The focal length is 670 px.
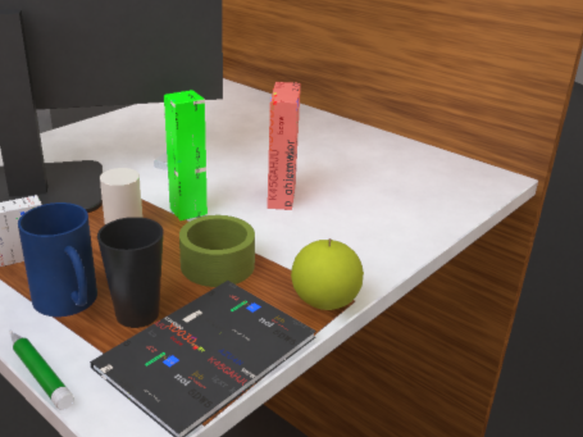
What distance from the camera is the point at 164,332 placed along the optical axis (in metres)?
0.723

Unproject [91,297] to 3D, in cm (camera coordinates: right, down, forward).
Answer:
(-23.6, 9.4, 77.1)

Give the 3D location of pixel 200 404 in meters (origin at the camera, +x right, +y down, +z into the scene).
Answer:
(-0.087, 0.178, 0.636)

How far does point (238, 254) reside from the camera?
80.6cm

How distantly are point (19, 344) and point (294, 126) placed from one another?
0.460 metres

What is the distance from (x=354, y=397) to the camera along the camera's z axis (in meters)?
1.624

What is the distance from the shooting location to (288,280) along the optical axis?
0.839 m

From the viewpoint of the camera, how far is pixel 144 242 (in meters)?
0.749

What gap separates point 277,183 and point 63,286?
36.1cm

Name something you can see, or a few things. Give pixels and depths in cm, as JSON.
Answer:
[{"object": "cylinder", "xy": [121, 194], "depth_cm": 86.9}, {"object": "book", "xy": [201, 356], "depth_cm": 69.3}]

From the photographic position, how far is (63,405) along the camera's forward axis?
630 mm

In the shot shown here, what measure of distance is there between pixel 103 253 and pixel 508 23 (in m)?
0.729

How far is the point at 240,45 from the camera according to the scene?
57.21 inches

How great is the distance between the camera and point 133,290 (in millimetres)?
711
